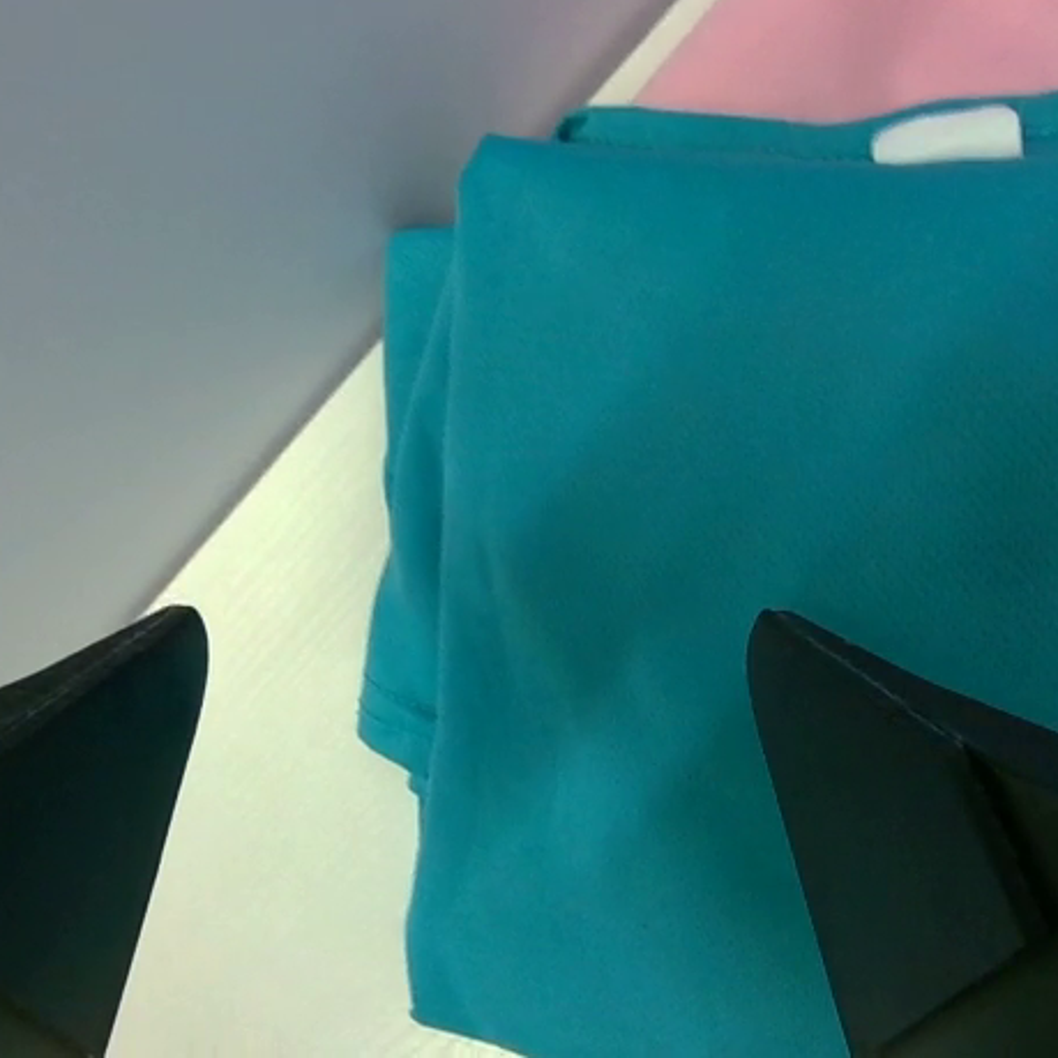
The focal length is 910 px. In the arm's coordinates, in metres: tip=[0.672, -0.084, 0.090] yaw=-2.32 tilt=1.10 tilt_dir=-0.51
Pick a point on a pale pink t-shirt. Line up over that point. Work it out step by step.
Pale pink t-shirt: pixel (943, 21)
Spot straight below the gripper: (545, 626)
Error right in the picture ≈ 0.084 m
Error up in the picture ≈ 0.120 m
Picture right, in the arm's axes = (cos(yaw), sin(yaw)) = (cos(-2.32), sin(-2.32)) = (-0.681, -0.732)
Picture up, in the arm's axes = (-sin(yaw), cos(yaw)) = (0.732, -0.681)
Move = error right · picture right + error up · picture up = 0.084 · (-0.681, -0.732) + 0.120 · (0.732, -0.681) = (0.031, -0.143) m
Target = tip + move = (0.672, -0.084) + (0.031, -0.143) = (0.703, -0.227) m
Distance to move = √(0.031² + (-0.143)²) = 0.146 m
Lined up already (within 0.02 m)? 0.146 ≥ 0.02, so no
